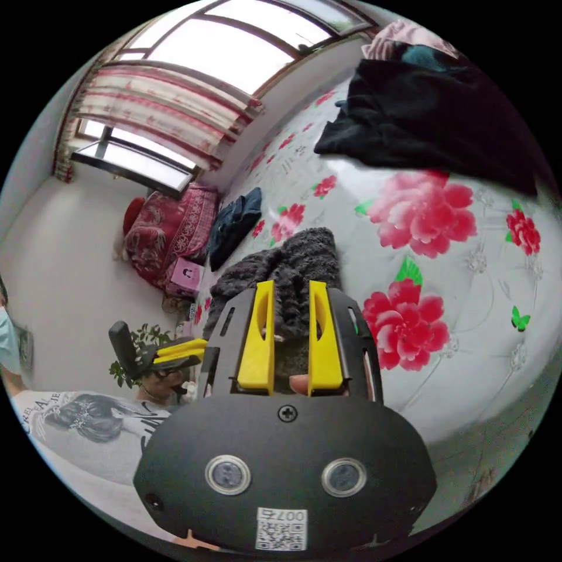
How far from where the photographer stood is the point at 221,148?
54.56 inches

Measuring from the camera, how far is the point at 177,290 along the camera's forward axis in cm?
123.0

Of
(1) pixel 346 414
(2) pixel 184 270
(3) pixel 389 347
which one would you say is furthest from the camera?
(2) pixel 184 270

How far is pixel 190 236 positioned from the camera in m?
1.333

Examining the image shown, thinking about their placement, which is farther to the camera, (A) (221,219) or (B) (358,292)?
(A) (221,219)

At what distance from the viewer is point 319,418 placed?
0.143 feet

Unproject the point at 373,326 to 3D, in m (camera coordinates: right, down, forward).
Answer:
(0.167, 0.071, 0.277)

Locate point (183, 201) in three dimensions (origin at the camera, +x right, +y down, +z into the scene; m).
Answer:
(-1.083, -0.935, 1.448)

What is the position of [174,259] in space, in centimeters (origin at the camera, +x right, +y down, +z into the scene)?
(-97.7, -25.7, 127.1)

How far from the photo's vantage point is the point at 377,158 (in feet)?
1.092

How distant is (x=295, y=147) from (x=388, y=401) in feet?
3.997

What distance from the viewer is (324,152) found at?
52.5cm

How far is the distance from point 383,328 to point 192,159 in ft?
7.499

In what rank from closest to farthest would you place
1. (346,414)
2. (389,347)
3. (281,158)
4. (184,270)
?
(346,414) → (389,347) → (281,158) → (184,270)

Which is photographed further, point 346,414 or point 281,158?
point 281,158

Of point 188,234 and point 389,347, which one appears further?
point 188,234

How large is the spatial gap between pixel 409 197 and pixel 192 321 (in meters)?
1.428

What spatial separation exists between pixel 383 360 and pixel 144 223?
71.76 inches

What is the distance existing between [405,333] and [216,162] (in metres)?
2.228

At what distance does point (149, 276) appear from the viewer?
4.455 feet

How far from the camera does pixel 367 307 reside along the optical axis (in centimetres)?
29.6

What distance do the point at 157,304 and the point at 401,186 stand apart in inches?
78.94

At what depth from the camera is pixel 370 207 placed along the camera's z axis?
1.130 feet
